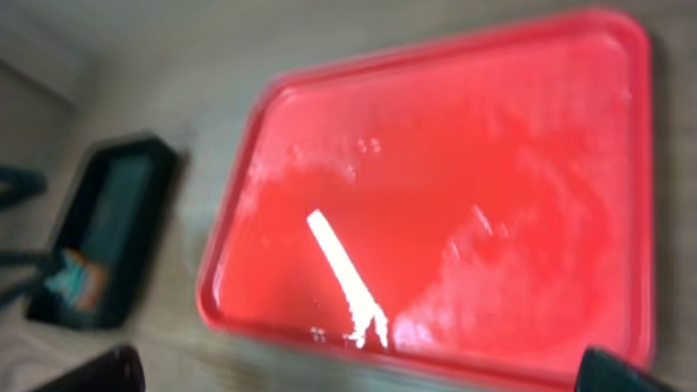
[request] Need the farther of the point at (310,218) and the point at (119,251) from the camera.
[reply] The point at (119,251)
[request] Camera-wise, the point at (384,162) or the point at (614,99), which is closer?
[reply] The point at (614,99)
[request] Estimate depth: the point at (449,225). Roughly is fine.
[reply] 369 mm
